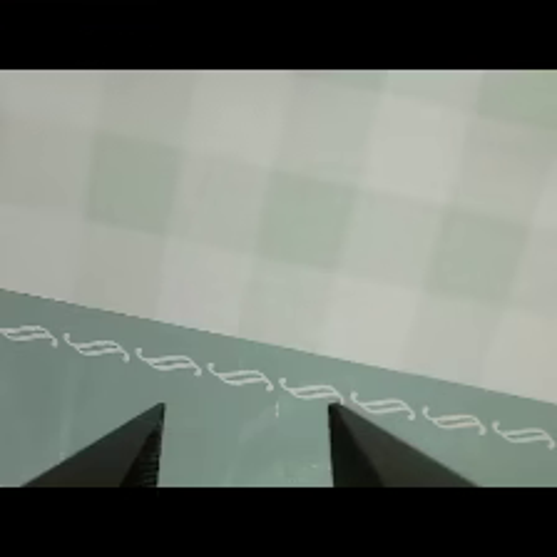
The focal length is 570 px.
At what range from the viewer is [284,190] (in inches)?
10.02

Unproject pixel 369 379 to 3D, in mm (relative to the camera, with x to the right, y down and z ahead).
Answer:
(61, 33, 272)

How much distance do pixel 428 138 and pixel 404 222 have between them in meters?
0.04

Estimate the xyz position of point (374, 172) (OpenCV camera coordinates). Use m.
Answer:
(0.059, -0.061, 0.252)

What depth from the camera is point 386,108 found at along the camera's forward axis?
0.25 meters

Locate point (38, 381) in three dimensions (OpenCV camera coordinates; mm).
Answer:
(-99, 35, 278)

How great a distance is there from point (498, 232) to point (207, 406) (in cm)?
15.7

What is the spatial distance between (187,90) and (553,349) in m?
0.20

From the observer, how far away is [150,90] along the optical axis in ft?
0.81

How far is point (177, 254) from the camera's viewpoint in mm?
262

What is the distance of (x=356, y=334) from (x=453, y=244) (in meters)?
0.06

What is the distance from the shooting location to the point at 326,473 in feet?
0.93

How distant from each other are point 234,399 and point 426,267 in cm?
10.9

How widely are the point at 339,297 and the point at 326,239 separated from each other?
0.03 m

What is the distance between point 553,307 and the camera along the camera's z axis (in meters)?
0.26

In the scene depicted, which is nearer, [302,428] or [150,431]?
[150,431]

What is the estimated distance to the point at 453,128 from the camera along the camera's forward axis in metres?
0.25

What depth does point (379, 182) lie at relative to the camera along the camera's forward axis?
0.25 metres

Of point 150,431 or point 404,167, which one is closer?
point 150,431

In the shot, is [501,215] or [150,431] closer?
[150,431]

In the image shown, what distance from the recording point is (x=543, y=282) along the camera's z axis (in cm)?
25.9
